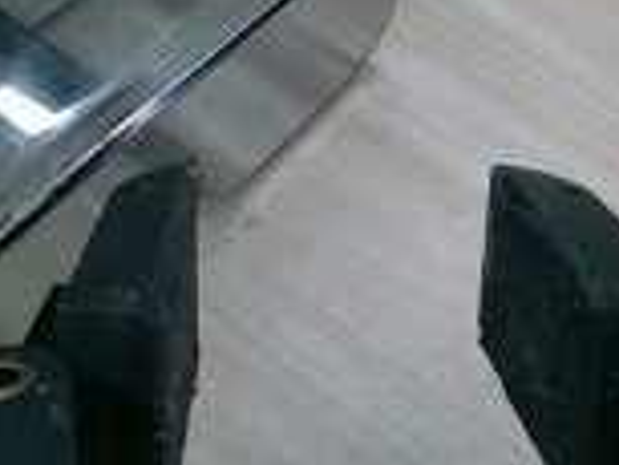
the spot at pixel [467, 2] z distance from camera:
0.199 metres
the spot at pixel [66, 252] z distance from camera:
0.111 metres
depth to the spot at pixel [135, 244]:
0.082 metres
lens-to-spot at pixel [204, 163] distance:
0.151 metres
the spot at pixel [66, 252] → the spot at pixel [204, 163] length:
0.044 metres
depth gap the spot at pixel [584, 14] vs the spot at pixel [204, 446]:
0.051 metres
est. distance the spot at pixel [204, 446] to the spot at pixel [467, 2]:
0.115 metres
